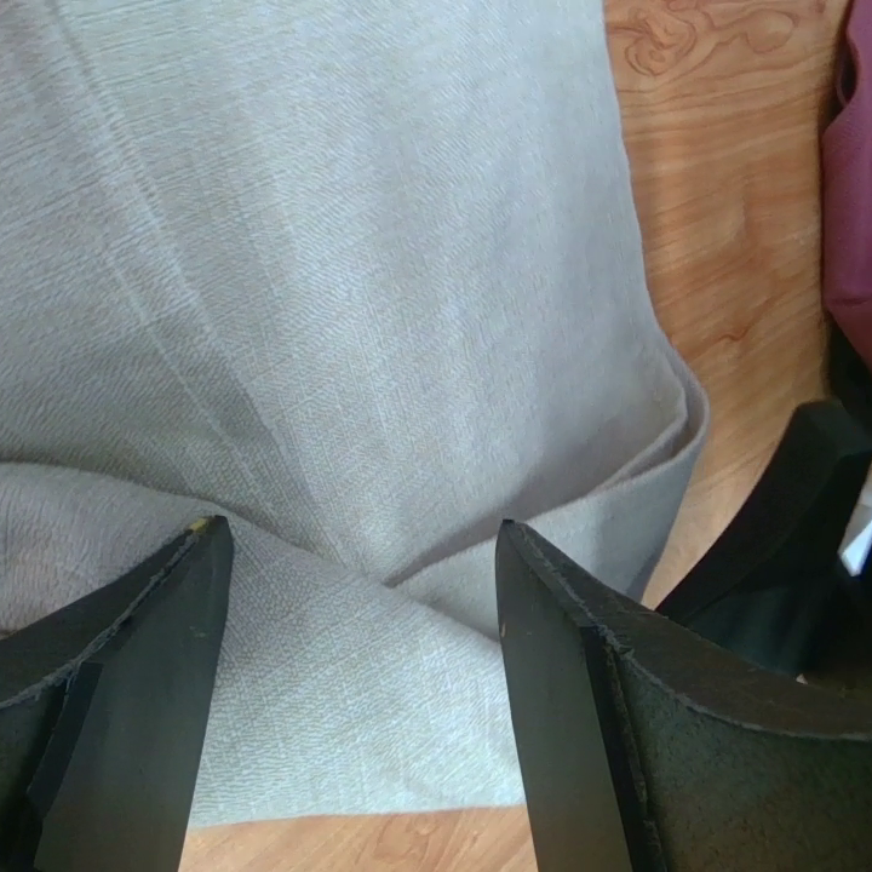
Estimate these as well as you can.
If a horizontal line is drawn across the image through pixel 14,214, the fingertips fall below it.
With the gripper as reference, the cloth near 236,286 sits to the left.
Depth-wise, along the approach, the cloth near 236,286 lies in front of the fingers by 4 centimetres.
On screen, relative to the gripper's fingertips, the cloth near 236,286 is higher.
